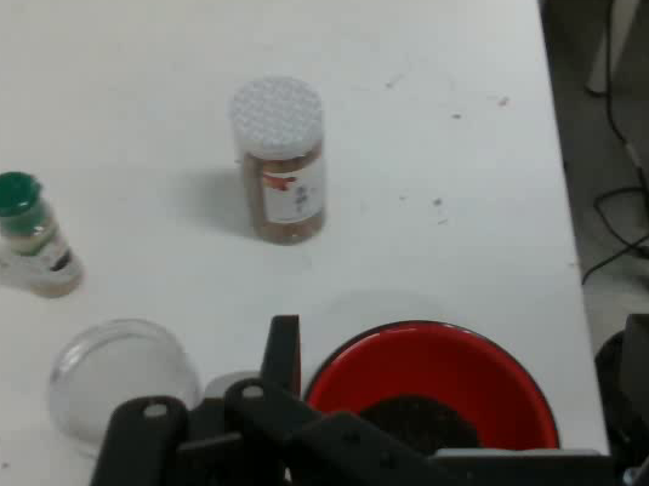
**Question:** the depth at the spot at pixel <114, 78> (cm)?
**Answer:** 67.8 cm

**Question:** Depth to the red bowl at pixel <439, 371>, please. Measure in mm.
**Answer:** 481 mm

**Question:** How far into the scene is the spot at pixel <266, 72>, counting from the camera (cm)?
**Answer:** 68.1 cm

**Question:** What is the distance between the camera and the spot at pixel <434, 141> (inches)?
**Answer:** 24.8 in

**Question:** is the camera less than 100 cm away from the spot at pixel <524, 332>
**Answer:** Yes

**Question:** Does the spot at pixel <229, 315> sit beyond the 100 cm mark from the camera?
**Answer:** No

